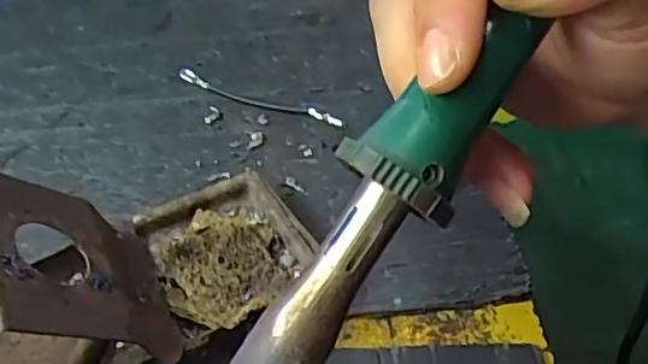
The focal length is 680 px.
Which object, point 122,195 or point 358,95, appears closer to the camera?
point 122,195

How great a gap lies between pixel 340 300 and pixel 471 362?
0.120m

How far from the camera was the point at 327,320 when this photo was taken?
0.546 feet

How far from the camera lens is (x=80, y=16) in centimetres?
42.7

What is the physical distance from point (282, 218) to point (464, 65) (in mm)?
162

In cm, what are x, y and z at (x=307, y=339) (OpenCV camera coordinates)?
(-0.4, 3.8, 16.5)

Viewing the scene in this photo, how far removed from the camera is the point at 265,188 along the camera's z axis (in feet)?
1.021

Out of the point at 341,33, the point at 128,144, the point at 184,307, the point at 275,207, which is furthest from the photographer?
the point at 341,33

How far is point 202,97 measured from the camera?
0.382m

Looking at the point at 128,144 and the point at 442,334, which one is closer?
the point at 442,334

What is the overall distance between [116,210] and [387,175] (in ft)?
0.670

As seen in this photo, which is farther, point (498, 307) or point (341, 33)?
point (341, 33)

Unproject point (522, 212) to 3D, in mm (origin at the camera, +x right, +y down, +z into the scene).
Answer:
(56, 9, 192)

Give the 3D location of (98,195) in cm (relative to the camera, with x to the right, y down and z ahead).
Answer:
(-11.1, 0.7, 33.5)

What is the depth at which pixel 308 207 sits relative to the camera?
0.330 meters

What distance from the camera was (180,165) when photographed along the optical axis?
0.350 meters

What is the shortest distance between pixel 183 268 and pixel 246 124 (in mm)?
118

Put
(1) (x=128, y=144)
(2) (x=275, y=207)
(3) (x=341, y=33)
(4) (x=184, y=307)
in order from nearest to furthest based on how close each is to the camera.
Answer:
(4) (x=184, y=307)
(2) (x=275, y=207)
(1) (x=128, y=144)
(3) (x=341, y=33)

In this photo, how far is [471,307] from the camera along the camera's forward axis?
287mm

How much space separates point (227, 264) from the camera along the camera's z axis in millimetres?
277

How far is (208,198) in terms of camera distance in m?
0.310

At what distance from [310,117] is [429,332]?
0.140 meters
